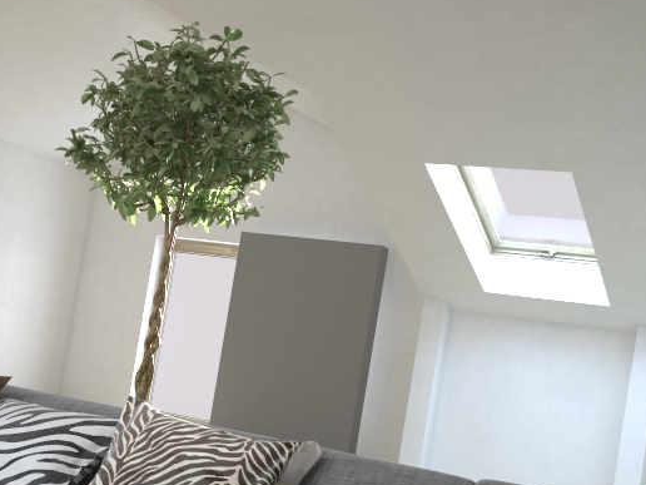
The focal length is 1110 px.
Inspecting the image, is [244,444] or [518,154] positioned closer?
[244,444]

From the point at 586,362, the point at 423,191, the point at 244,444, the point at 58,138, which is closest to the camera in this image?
the point at 244,444

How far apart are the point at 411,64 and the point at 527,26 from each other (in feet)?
2.88

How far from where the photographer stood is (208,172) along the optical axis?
3731 mm

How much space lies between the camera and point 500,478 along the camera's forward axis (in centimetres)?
943

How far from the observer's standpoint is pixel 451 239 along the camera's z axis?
28.8 ft

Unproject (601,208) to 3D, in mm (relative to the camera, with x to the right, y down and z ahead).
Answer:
(1910, -225, 7733)

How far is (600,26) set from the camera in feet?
20.3

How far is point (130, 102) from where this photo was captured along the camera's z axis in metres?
3.78

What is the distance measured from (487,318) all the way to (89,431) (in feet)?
22.7

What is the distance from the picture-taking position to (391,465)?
295 cm

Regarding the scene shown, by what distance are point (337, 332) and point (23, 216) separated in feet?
12.2

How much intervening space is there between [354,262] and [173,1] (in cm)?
433

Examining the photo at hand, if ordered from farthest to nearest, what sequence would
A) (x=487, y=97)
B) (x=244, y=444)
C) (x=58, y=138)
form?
(x=58, y=138)
(x=487, y=97)
(x=244, y=444)

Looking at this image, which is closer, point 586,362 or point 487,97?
point 487,97

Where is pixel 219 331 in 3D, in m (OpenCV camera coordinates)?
(-1.14, 0.98, 12.14)

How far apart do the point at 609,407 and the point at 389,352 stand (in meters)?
2.52

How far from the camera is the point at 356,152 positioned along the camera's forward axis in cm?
810

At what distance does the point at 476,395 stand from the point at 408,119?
3.11 meters

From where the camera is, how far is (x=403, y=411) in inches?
426

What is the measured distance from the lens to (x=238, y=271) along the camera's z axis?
11.6 m

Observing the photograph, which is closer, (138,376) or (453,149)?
(138,376)

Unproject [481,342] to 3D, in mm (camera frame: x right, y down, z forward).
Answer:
(1383, 880, 9722)
